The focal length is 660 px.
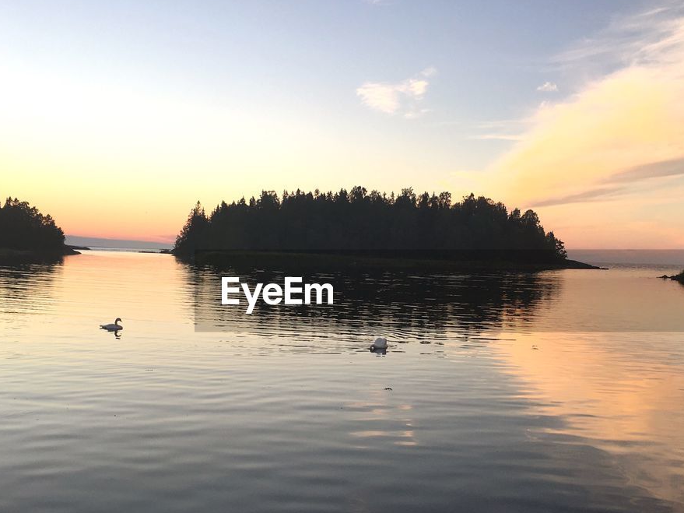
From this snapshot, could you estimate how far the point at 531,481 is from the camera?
13984 millimetres

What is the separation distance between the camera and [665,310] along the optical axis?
77.2 meters

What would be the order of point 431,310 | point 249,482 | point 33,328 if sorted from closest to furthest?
point 249,482, point 33,328, point 431,310

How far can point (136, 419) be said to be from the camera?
1884 centimetres

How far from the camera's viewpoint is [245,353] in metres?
33.7

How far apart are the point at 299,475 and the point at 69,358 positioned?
19779 millimetres

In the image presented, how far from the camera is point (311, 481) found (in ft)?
44.5

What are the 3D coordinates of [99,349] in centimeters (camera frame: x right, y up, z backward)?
(-1237, -477, -3340)

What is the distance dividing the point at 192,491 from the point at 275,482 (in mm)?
1725

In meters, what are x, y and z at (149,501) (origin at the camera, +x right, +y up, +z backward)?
(-3.59, -4.58, -12.04)

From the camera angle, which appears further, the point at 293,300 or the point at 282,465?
the point at 293,300

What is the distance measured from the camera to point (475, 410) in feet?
70.3

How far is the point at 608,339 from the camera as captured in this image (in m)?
45.4

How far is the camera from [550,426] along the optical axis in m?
19.6

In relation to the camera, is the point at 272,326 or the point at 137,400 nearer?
the point at 137,400

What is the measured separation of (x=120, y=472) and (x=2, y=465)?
265cm

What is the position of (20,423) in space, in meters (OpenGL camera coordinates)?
(-8.82, -4.61, -17.82)

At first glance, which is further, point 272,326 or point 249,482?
point 272,326

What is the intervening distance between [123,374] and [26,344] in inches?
416

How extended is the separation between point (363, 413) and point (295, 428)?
2.93 metres

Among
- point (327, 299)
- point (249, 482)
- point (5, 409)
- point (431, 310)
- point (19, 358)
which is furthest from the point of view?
point (327, 299)

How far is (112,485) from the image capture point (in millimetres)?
12923

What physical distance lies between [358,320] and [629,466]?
124 ft
